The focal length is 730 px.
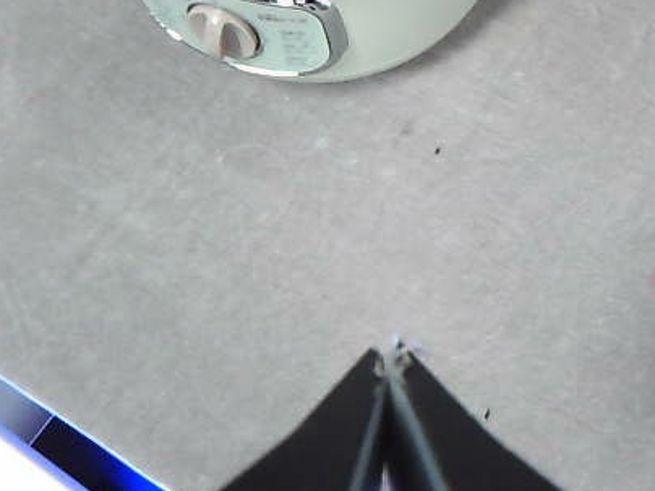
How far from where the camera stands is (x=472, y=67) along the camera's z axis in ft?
1.54

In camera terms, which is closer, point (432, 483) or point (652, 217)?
point (432, 483)

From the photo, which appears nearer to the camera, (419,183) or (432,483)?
(432,483)

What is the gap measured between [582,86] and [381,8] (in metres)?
0.16

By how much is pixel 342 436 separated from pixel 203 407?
351mm

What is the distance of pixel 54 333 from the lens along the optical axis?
0.45 metres

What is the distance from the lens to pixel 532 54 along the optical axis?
468mm

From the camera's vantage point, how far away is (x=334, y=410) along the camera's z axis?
10.3 cm

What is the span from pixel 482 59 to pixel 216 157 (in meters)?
0.18

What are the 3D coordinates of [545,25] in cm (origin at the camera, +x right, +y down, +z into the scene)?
(14.5, -14.7, 47.2)

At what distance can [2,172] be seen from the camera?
47.6 centimetres

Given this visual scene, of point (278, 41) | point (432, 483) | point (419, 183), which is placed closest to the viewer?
point (432, 483)

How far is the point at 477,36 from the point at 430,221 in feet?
0.43

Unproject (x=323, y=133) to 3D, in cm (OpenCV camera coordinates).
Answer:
(-0.3, -7.2, 46.7)

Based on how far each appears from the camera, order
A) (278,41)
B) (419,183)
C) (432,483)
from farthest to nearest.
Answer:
(419,183), (278,41), (432,483)

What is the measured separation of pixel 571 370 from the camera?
418mm

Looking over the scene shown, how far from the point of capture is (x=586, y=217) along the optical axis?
43.8 centimetres

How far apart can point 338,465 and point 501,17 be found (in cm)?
44.2

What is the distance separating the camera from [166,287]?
45.0 centimetres

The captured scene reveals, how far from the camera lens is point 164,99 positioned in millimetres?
481

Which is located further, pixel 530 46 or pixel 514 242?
pixel 530 46

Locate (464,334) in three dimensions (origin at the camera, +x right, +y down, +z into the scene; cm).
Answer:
(8.1, 5.3, 42.8)

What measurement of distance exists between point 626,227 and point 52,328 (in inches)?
13.74
